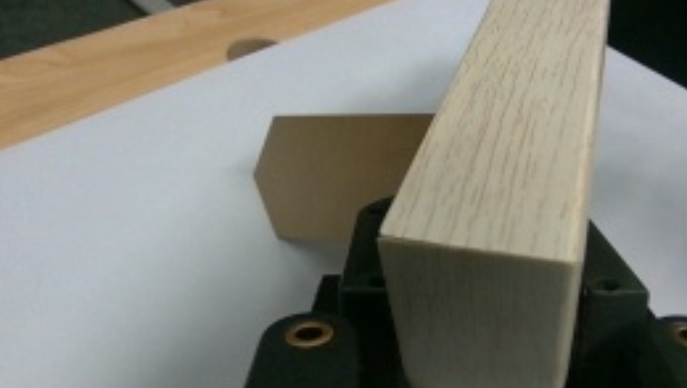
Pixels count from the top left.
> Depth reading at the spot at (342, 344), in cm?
Close to 7.2 centimeters.
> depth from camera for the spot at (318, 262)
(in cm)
The depth is 29.1 centimeters.
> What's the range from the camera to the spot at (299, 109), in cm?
Close to 37.8 centimeters.
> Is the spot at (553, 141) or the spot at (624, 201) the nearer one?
The spot at (553, 141), it seems.
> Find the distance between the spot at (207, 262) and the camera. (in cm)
I'd say 28.4 centimeters.
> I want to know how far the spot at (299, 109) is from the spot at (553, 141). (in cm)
About 31.2 centimeters, straight-line.
